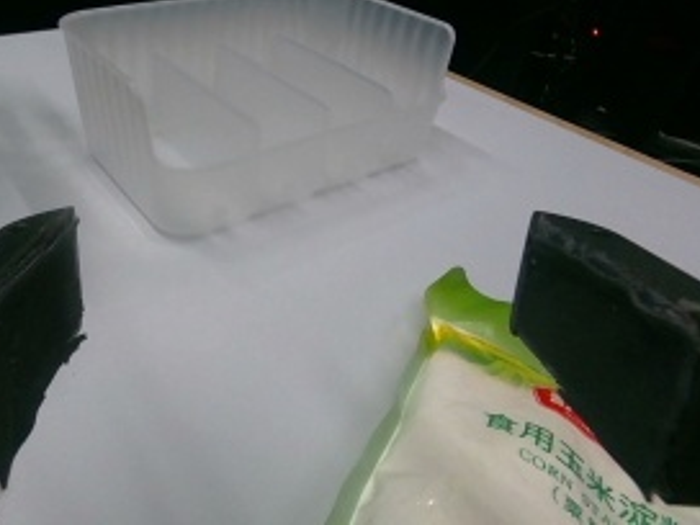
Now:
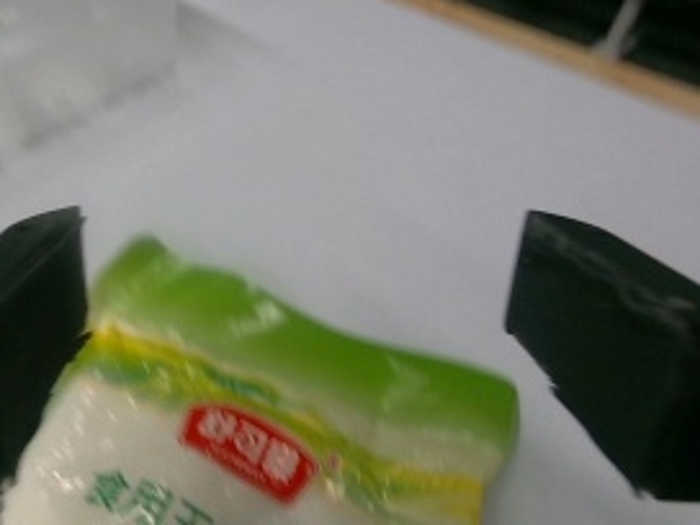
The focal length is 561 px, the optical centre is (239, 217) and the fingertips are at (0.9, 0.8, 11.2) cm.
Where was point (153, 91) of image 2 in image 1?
[405, 174]
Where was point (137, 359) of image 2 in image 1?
[478, 349]
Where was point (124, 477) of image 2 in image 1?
[509, 418]
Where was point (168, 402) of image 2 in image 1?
[512, 380]
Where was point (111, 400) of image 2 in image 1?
[473, 373]
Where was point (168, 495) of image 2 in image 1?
[550, 433]
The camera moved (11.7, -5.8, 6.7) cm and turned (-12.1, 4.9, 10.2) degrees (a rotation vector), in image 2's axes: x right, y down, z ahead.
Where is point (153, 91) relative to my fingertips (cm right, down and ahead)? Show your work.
Match in image 1: (405, 174)
Lens distortion: small
With the camera's turn undone = (405, 174) rotated by (12.1, -4.9, -10.2) degrees = (339, 28)
Shift in x = 339 − 153 = 186 px
Pixels from centre = 339 − 239 = 100 px
Depth = (focal length × move right − pixels from centre × move ahead) / shift = (561 × 11.7 − 100 × 6.7) / 186 = (6563.7 − 670) / 186 = 5893.7 / 186 = 31.7 cm
Right of the camera = (x − centre x) × depth / focal length = (153 − 239) × 31.7 / 561 = -4.9 cm
Down from the camera = (y − centre y) × depth / focal length = (91 − 217) × 31.7 / 561 = -7.1 cm
From the fingertips = (right, down, depth) − fingertips = (-4.9, -7.1, 31.7) − (0.9, 0.8, 11.2) = (-5.8, -7.9, 20.5) cm
Would closing now pinch that exact spot? no
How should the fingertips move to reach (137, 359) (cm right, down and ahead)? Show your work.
Match in image 1: (478, 349)
Lens distortion: small
With the camera's turn undone = (478, 349) rotated by (12.1, -4.9, -10.2) degrees = (428, 189)
Shift in x = 428 − 137 = 291 px
Pixels from centre = 428 − 239 = 189 px
Depth = (focal length × move right − pixels from centre × move ahead) / shift = (561 × 11.7 − 189 × 6.7) / 291 = (6563.7 − 1266.3) / 291 = 5297.4 / 291 = 18.2 cm
Right of the camera = (x − centre x) × depth / focal length = (137 − 239) × 18.2 / 561 = -3.3 cm
Down from the camera = (y − centre y) × depth / focal length = (359 − 217) × 18.2 / 561 = 4.6 cm
From the fingertips = (right, down, depth) − fingertips = (-3.3, 4.6, 18.2) − (0.9, 0.8, 11.2) = (-4.2, 3.8, 7.0) cm
Would closing now pinch that exact spot? no
